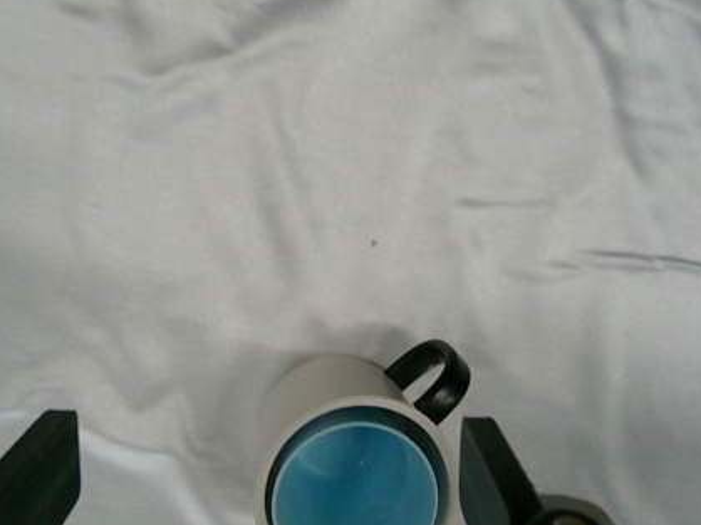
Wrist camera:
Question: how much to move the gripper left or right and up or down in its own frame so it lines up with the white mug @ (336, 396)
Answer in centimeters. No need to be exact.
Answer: right: 2 cm / down: 4 cm

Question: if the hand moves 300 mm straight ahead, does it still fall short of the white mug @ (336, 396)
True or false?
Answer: false

